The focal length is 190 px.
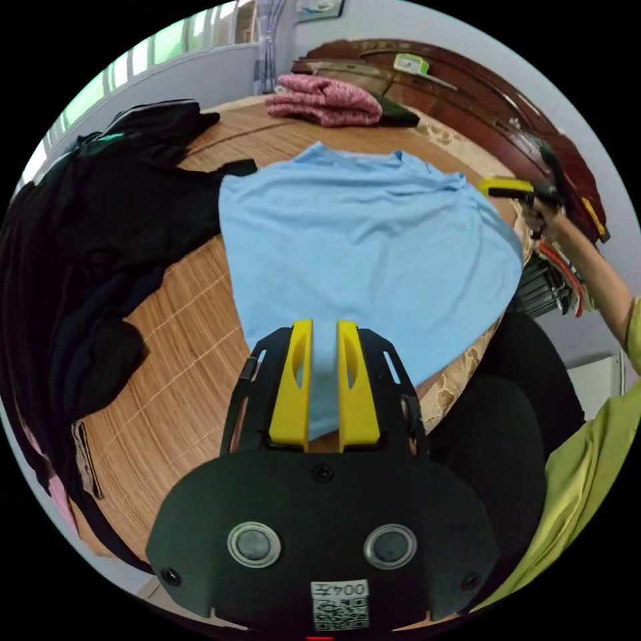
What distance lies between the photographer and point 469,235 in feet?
0.892

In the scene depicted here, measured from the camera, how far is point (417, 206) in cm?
28.1

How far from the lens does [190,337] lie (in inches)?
7.19

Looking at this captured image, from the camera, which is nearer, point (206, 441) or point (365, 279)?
point (206, 441)

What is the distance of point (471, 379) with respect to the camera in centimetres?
20.8

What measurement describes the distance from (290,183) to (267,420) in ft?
1.092

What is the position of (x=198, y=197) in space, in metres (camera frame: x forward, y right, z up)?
(0.235, -0.214, 0.221)

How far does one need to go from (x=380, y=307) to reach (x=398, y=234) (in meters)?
0.133

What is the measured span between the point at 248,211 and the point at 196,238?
8.4 centimetres

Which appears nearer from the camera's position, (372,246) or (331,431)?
(331,431)

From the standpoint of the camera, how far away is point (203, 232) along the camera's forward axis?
21.7 centimetres

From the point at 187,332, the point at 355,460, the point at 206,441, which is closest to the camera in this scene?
the point at 355,460

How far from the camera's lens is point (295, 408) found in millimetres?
71

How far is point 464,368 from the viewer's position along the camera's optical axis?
0.196 meters

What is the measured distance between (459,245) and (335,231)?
0.729ft

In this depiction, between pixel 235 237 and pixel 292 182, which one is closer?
pixel 235 237

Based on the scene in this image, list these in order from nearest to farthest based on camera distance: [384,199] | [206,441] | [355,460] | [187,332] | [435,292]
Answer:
1. [355,460]
2. [206,441]
3. [187,332]
4. [435,292]
5. [384,199]

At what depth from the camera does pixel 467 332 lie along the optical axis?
20.8 cm

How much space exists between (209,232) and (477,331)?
1.319ft

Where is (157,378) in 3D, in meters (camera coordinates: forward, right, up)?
(0.162, -0.191, -0.059)

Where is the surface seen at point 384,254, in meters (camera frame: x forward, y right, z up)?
(0.232, 0.082, 0.096)

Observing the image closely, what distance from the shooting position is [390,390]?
0.256 feet

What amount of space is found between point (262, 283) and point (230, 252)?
0.065 metres
